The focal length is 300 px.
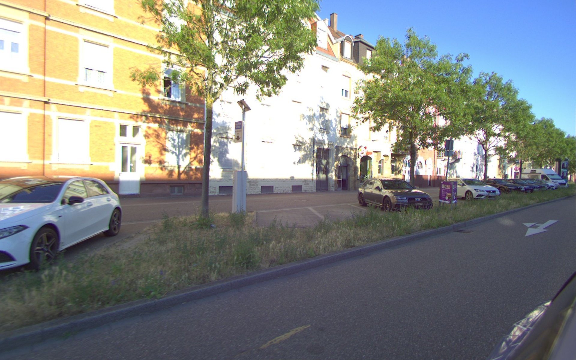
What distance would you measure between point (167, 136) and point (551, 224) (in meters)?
17.0

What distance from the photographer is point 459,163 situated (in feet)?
146

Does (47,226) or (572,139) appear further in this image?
(572,139)

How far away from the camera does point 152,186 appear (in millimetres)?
15959

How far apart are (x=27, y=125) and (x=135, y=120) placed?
4263 millimetres

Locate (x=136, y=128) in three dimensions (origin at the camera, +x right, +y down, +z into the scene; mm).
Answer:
(-8236, -2580, 16570)

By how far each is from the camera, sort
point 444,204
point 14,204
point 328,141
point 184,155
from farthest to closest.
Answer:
1. point 328,141
2. point 184,155
3. point 444,204
4. point 14,204

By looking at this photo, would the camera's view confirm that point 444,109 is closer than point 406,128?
Yes

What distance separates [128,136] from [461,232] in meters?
15.0

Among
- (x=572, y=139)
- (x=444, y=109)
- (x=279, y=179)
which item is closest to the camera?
(x=444, y=109)

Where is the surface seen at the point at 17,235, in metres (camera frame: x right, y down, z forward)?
(-3.77, 0.81, 4.21)

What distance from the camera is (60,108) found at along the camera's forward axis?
43.7 feet

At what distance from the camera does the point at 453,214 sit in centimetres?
1047

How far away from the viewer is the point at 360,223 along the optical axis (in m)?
8.41

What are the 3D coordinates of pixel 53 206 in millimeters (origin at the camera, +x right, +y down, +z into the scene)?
(-3902, 486, 5042)

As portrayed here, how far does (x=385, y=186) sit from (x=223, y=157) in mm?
10221

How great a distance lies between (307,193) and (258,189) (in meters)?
3.47

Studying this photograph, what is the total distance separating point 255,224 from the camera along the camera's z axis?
8398 mm

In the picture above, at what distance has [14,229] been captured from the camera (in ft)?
13.7

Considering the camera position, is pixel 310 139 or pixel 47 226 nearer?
pixel 47 226

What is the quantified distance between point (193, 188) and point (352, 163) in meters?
15.3

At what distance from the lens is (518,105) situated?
22855mm

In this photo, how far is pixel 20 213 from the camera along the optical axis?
14.5 ft
